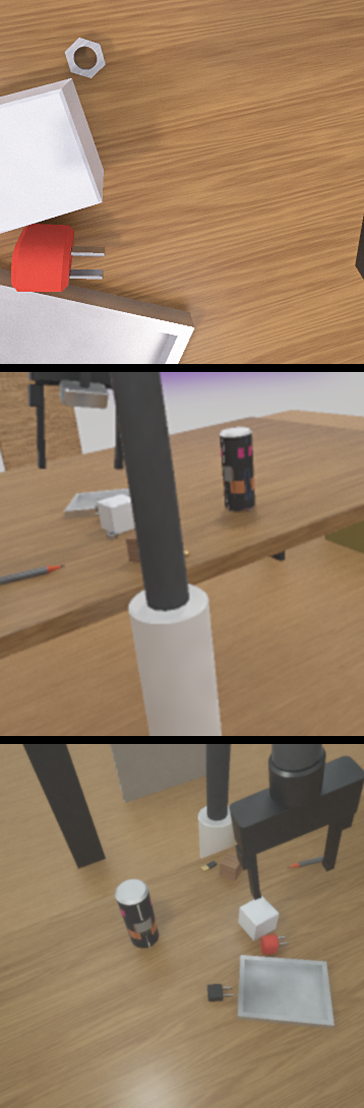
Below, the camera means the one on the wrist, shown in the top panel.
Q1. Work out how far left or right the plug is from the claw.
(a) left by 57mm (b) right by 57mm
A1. (a) left by 57mm

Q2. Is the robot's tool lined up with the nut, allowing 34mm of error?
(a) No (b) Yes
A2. (a) No

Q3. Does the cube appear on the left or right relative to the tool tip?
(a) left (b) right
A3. (a) left

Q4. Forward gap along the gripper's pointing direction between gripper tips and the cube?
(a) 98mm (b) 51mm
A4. (b) 51mm

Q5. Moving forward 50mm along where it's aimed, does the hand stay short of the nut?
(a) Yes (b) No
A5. (a) Yes

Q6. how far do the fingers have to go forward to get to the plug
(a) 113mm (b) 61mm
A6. (b) 61mm

